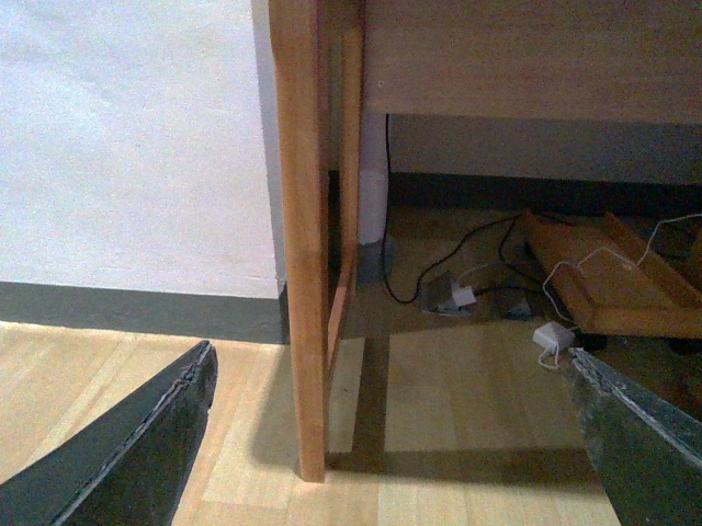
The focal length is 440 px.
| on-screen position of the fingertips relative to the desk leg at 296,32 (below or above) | below |
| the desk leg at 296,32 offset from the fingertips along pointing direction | 29 cm |
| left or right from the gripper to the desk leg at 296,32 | left |
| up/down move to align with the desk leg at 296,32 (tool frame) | 6 cm up |
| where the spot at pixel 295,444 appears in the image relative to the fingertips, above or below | below |
